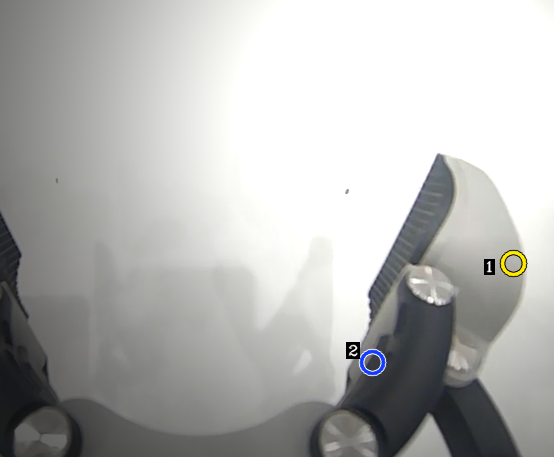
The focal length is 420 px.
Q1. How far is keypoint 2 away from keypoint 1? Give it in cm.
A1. ~3.2 cm

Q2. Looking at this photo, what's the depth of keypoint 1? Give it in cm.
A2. ~8.7 cm

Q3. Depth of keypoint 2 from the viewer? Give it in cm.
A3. ~8.1 cm

